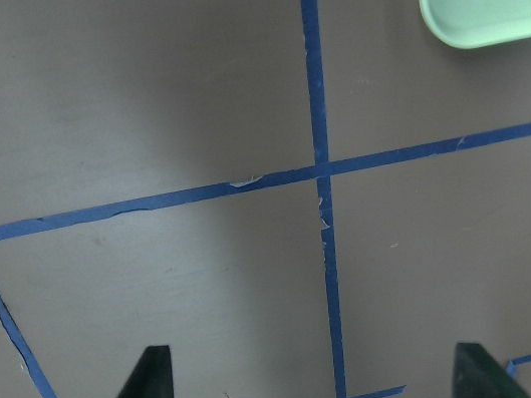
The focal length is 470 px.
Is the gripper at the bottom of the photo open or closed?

The gripper is open, with its two fingers far apart.

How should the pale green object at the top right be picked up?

Grip it gently by its rim and keep it level so it doesn't tip.

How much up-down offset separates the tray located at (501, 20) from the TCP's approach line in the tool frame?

144 millimeters up

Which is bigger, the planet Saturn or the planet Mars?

Saturn is much bigger than Mars.

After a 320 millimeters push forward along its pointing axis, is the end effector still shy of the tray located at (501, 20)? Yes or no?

No

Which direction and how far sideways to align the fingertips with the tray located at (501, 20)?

123 millimeters to the right

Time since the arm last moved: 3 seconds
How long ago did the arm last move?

3 seconds

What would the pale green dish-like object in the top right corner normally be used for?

Holding food or small items

